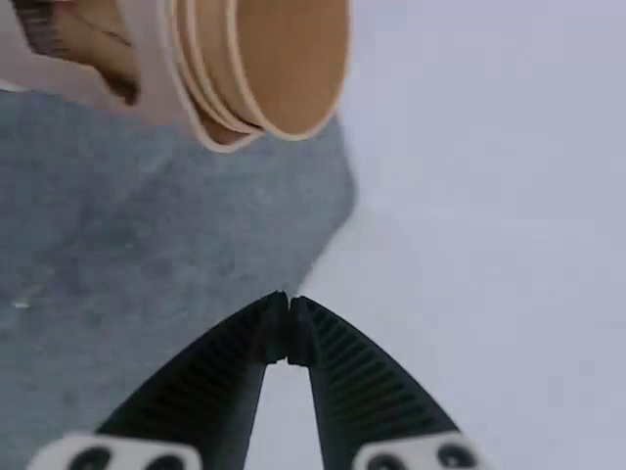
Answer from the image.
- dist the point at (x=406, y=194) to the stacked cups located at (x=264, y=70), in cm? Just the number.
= 39.7
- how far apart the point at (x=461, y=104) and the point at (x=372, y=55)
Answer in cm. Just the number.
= 10.7
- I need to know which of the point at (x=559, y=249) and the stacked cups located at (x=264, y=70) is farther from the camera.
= point at (x=559, y=249)
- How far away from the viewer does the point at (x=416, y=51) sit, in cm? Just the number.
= 44.5
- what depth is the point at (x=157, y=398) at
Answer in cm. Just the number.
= 8.8
